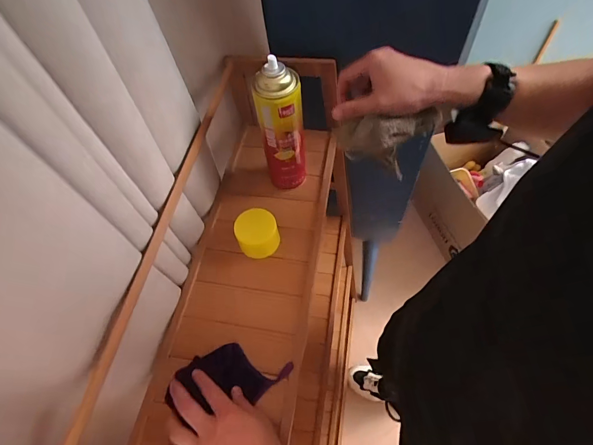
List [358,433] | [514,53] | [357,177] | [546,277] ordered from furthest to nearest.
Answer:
[514,53] → [358,433] → [357,177] → [546,277]

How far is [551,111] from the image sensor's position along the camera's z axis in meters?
0.438

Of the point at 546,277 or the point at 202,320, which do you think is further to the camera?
the point at 202,320

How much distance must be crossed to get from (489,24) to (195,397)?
1.605 metres

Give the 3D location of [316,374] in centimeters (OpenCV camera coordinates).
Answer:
(4.6, 34.7, 79.7)

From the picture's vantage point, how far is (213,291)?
0.564 m

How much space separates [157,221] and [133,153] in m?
0.113

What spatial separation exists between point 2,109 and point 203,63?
44.4cm

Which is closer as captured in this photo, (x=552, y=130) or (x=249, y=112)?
(x=552, y=130)

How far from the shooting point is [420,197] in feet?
5.366

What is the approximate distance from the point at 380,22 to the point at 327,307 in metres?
0.643

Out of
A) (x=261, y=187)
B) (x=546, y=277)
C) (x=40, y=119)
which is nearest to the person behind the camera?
(x=40, y=119)

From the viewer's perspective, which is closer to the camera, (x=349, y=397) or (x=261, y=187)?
(x=261, y=187)

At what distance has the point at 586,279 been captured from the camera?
305 millimetres

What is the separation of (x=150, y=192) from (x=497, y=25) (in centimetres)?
152.5

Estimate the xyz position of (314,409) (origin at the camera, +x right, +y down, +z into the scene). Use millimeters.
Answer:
(38, 407, 760)

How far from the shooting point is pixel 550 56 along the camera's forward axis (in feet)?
4.941

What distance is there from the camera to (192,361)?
19.41 inches

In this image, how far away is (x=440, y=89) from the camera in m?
0.427

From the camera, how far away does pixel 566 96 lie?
1.390ft

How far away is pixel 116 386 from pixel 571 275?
1.936 feet

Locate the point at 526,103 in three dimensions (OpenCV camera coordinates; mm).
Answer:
(285, -147, 433)

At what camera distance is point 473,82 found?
16.75 inches
